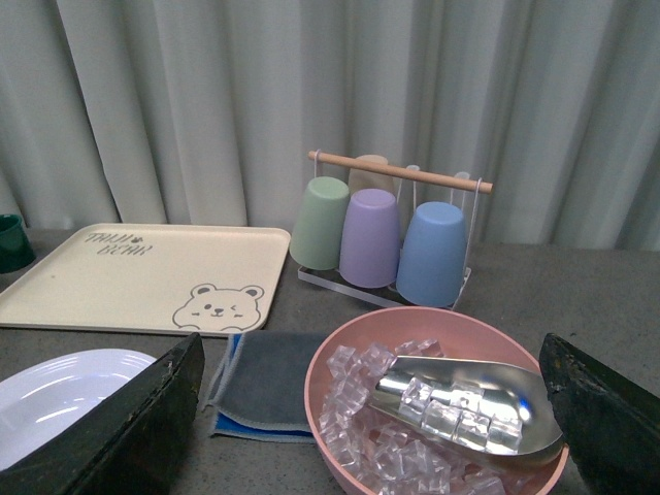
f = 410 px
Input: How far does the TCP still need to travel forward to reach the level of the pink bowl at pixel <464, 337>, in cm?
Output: 22.5 centimetres
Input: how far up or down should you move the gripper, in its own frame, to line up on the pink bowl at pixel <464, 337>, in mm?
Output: down: 199 millimetres
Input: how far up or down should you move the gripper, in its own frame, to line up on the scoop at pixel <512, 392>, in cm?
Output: down: 18.2 centimetres
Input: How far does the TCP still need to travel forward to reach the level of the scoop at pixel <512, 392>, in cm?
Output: 14.4 centimetres
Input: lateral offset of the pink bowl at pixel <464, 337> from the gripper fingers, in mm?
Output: right: 120 millimetres
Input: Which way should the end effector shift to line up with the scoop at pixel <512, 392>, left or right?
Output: right
